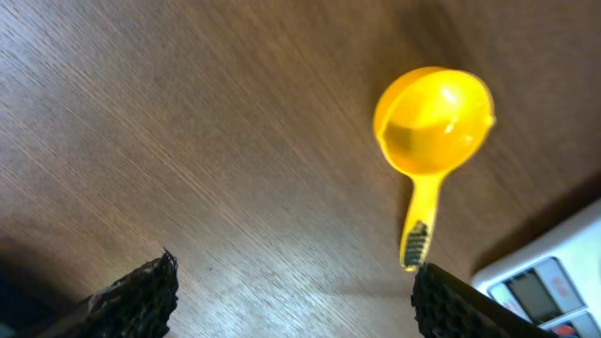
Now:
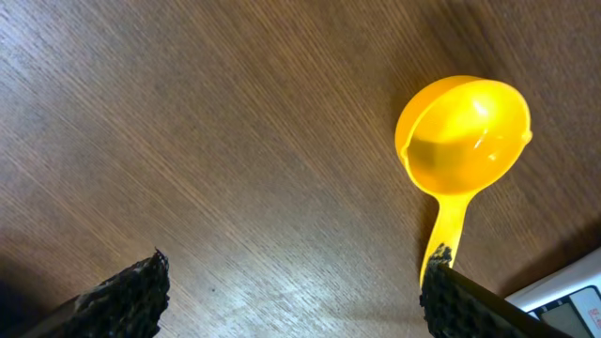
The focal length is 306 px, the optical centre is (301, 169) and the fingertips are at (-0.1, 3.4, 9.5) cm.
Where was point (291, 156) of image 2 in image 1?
[280, 142]
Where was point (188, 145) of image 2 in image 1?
[185, 132]
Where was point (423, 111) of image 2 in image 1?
[396, 98]
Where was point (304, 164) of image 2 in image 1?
[292, 150]
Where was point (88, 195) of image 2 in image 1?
[93, 181]
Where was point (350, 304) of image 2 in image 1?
[338, 280]
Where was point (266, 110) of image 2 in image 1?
[256, 100]
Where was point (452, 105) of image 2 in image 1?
[423, 93]
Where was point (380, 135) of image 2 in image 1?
[361, 122]
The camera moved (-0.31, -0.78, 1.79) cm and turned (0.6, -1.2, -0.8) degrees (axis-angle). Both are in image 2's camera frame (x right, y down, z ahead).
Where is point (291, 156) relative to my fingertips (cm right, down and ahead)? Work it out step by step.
Same point in image 1: (280, 142)
Lens distortion: small
Without the rotation = (280, 142) rotated by (-0.6, 1.2, 0.8) degrees = (287, 145)
Disparity in y = 145 - 156 = -11 px
Pixels from centre = 145 - 169 = -24 px
Depth = (focal length * move down - pixels from centre * move ahead) / disparity = (306 * (-0.78) - (-24) * 1.79) / (-11) = (-238.68 - (-42.96)) / (-11) = -195.72 / (-11) = 17.8 cm
Right of the camera = (x - centre x) * depth / focal length = (291 - 301) * 17.8 / 306 = -0.6 cm
Down from the camera = (y - centre y) * depth / focal length = (156 - 169) * 17.8 / 306 = -0.8 cm
Offset = (right, down, depth) - fingertips = (-0.6, -0.8, 17.8) - (-0.1, 3.4, 9.5) = (-0.5, -4.2, 8.3) cm
Between the fingers? no
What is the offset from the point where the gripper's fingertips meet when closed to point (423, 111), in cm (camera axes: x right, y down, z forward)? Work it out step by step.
Same point in image 1: (396, 98)
Lens distortion: small
Without the rotation = (396, 98) rotated by (-0.6, 1.2, 0.8) degrees = (404, 102)
Disparity in x = 404 - 423 = -19 px
Pixels from centre = 404 - 301 = 103 px
Depth = (focal length * move right - pixels from centre * move ahead) / disparity = (306 * (-0.31) - 103 * 1.79) / (-19) = (-94.86 - 184.37) / (-19) = -279.23 / (-19) = 14.7 cm
Right of the camera = (x - centre x) * depth / focal length = (423 - 301) * 14.7 / 306 = 5.9 cm
Down from the camera = (y - centre y) * depth / focal length = (111 - 169) * 14.7 / 306 = -2.8 cm
Offset = (right, down, depth) - fingertips = (5.9, -2.8, 14.7) - (-0.1, 3.4, 9.5) = (6.0, -6.2, 5.2) cm
Between the fingers? no
